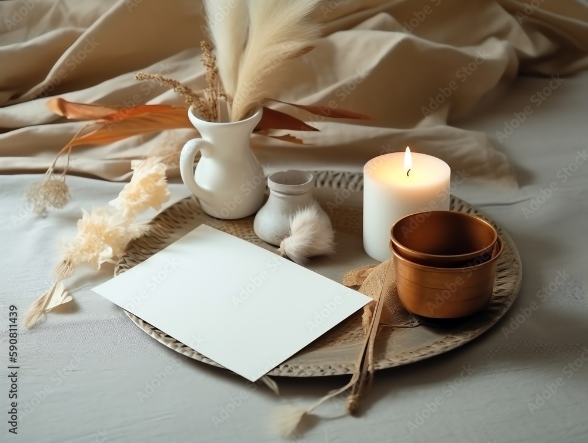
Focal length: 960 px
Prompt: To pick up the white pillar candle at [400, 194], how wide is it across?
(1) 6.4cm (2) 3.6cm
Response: 1

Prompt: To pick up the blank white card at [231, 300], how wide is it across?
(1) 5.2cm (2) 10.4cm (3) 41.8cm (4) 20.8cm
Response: 2

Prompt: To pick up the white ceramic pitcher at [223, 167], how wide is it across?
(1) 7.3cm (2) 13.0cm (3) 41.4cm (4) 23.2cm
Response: 1

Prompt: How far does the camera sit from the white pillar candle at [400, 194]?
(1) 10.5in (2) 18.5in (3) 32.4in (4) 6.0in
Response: 3

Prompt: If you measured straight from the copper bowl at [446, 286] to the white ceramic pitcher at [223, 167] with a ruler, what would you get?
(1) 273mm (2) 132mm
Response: 1

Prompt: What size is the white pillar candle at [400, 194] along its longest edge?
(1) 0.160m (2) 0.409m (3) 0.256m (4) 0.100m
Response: 4

